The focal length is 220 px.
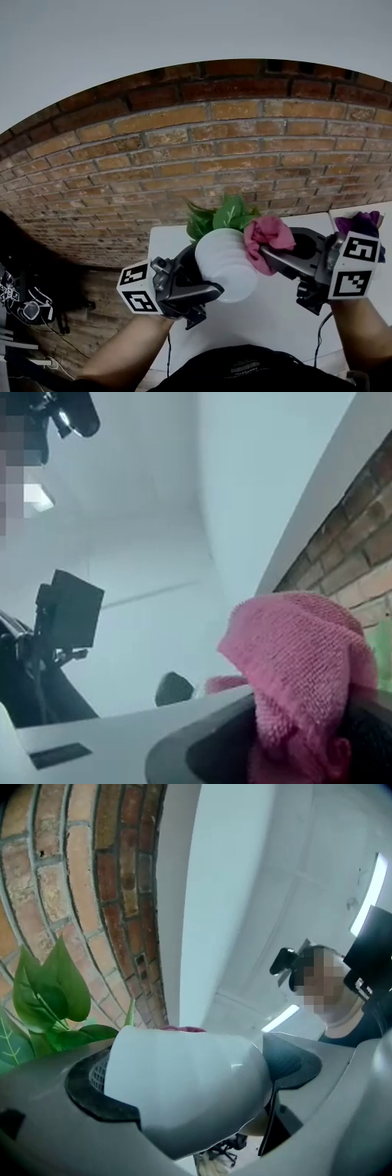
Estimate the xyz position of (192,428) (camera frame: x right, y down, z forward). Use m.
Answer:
(-0.152, -1.444, 1.920)

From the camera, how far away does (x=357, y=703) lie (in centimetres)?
6.1

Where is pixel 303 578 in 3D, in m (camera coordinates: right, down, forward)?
(0.372, -0.034, 0.733)

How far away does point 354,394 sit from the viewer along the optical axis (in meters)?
0.15

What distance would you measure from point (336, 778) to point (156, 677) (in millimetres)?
2664

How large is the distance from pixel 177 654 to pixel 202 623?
436 mm

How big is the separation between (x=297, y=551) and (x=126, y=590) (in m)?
2.54

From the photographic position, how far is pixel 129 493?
9.115 ft

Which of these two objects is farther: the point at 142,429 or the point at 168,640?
the point at 168,640

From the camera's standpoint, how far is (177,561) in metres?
2.85

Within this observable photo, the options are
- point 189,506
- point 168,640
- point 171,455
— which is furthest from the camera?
point 189,506

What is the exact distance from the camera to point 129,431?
6.397 ft

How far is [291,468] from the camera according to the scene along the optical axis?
0.34 meters

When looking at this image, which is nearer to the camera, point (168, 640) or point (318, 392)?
point (318, 392)

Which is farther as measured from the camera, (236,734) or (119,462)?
(119,462)

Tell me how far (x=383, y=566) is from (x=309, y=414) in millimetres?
311

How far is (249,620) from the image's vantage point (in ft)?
0.30

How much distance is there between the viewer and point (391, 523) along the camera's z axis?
277 mm

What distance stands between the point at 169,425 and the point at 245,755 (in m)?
2.38

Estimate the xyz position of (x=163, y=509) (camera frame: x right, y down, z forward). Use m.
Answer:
(-0.460, -1.010, 3.087)

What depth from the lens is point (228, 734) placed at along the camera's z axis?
71mm

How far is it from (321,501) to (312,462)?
0.361 feet

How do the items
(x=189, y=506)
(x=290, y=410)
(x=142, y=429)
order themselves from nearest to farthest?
(x=290, y=410) → (x=142, y=429) → (x=189, y=506)
